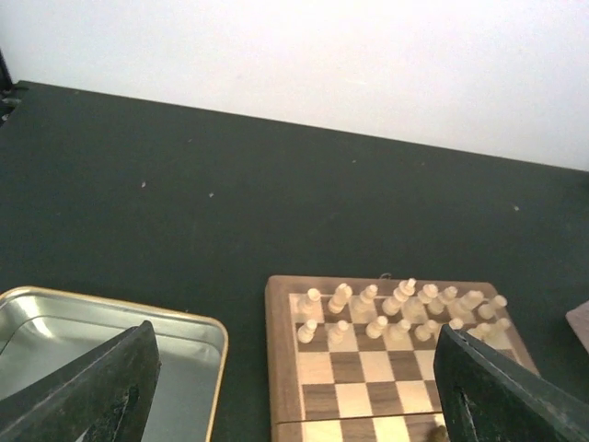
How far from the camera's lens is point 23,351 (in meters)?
0.303

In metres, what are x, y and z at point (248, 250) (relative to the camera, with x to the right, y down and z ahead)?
(-0.057, 0.033, 0.430)

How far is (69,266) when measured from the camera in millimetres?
365

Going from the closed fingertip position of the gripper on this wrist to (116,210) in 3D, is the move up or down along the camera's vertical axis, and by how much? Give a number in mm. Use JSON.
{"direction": "up", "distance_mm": 48}

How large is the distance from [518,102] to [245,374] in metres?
0.686

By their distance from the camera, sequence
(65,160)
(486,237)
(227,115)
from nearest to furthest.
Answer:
1. (65,160)
2. (486,237)
3. (227,115)

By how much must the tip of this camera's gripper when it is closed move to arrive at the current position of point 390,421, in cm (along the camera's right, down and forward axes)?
(8.3, 14.1, 21.9)

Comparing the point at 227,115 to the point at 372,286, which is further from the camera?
the point at 227,115

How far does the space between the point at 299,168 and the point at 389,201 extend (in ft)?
0.484

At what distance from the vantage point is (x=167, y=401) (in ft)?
1.002

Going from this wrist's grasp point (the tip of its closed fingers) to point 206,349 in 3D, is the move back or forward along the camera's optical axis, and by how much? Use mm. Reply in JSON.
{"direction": "forward", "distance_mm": 240}

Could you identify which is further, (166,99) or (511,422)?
(166,99)

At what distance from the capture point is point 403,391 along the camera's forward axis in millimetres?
335

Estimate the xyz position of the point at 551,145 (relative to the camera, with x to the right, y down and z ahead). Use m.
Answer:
(0.547, -0.166, 0.763)

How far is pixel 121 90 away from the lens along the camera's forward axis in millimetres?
589

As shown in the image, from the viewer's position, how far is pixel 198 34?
0.535 meters

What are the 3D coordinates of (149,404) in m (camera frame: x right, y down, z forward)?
(-0.037, 0.046, 0.091)

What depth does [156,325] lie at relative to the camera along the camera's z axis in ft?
1.043

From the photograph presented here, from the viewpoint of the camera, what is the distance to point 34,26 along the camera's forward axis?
1.665 ft

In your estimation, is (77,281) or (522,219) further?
(522,219)

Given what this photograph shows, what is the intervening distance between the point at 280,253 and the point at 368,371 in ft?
0.549

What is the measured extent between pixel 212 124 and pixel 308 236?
255mm

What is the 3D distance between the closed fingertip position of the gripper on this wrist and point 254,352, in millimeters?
275

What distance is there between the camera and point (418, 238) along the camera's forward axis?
1.691 feet

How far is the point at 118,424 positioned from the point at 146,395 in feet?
0.034

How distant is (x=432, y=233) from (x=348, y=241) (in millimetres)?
141

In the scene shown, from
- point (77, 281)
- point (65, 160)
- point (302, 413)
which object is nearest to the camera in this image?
point (302, 413)
